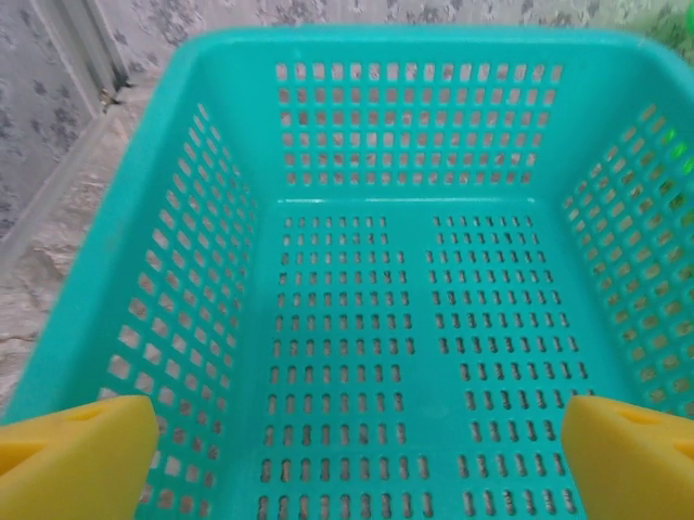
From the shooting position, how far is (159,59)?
0.42 metres

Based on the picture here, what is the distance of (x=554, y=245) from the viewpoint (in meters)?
0.27

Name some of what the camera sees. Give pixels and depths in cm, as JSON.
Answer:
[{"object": "teal basket", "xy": [401, 119], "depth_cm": 25.8}]

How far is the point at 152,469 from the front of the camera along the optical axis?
142 mm

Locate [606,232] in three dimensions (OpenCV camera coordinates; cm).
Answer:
(14.4, -1.6, 23.9)

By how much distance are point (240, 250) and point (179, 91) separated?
0.09 metres

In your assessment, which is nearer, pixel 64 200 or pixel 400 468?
pixel 400 468

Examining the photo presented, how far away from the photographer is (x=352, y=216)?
284 mm

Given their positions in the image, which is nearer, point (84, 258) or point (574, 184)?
point (84, 258)

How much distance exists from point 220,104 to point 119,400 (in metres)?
0.18

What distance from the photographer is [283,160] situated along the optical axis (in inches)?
10.78

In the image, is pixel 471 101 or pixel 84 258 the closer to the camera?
pixel 84 258

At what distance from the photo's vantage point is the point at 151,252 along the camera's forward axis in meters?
0.17

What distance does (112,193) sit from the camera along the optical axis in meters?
0.15

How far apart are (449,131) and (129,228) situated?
0.19 m

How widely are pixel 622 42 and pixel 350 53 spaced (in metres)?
0.15

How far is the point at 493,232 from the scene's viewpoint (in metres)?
0.28

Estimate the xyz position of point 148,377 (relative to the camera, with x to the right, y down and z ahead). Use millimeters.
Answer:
(-76, 44, 158)
